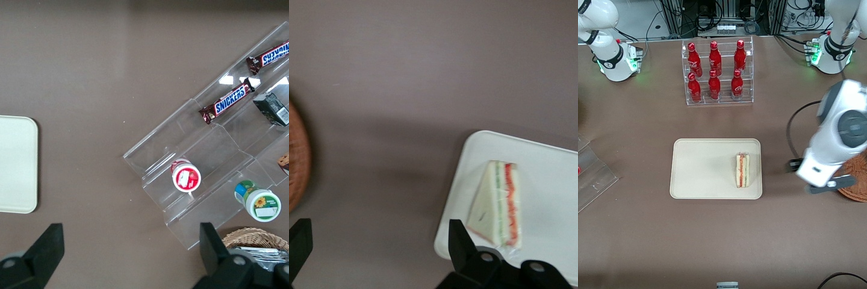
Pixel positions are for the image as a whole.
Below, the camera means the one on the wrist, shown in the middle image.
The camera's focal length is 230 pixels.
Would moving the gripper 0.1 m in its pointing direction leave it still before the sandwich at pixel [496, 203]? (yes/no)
yes
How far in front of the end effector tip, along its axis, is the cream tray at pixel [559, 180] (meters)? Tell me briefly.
Roughly 0.255 m.
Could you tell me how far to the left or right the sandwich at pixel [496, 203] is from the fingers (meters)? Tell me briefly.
Something like 0.167 m to the right.
